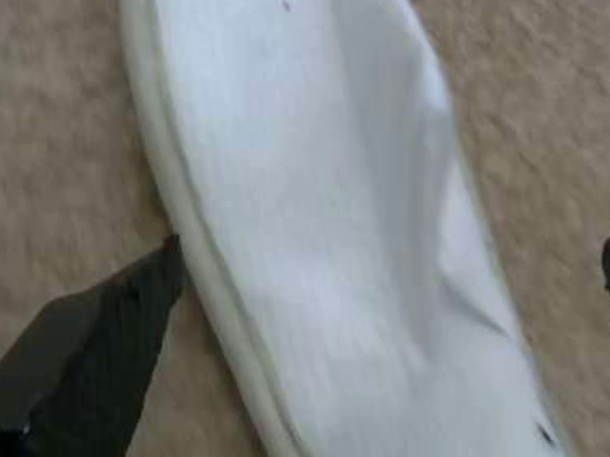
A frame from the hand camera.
Q: Find the depth of the surface at x=548, y=1. (in mm)
A: 228 mm
Q: Tell me if the surface at x=22, y=278 is nearer to the camera than 59 mm. (yes/no)
A: No
Q: Compared to the surface at x=26, y=65, how much farther from the lens is the surface at x=568, y=24 in mm?
A: 96 mm
Q: What is the distance between the camera and the surface at x=65, y=144 in mm?
A: 129 mm
